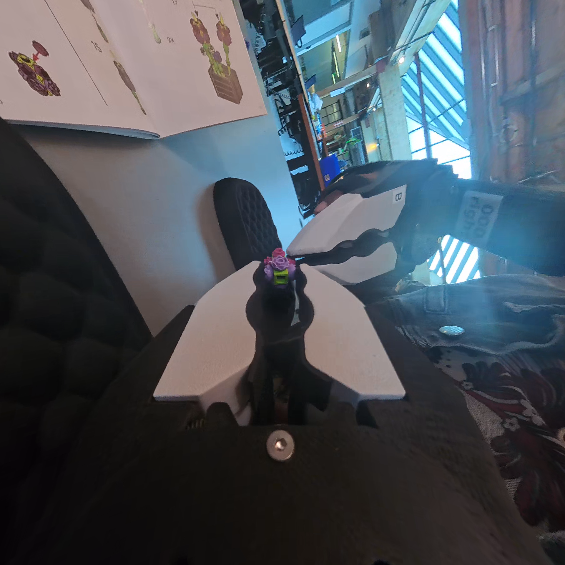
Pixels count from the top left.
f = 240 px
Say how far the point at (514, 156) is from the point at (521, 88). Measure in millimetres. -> About 823 millimetres, straight-line.
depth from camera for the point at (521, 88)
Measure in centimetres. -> Roughly 281 centimetres.
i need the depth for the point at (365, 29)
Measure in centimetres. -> Somewhere near 499 centimetres.
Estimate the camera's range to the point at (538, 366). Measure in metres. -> I'd say 0.19 metres.
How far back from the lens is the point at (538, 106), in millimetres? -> Estimated at 2900 millimetres.
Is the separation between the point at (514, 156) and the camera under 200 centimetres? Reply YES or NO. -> NO
